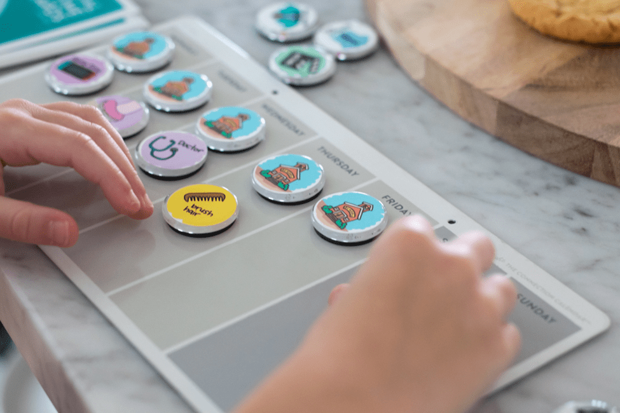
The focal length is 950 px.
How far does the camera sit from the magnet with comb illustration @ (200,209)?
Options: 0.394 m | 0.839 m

0.394 m

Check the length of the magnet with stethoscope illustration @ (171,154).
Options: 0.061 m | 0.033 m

0.033 m

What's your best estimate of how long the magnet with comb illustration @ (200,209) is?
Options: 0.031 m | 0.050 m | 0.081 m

0.031 m

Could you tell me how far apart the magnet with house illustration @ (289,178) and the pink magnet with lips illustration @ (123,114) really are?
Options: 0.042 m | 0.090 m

0.090 m

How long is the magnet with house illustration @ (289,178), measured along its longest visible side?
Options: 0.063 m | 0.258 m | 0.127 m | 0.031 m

0.031 m

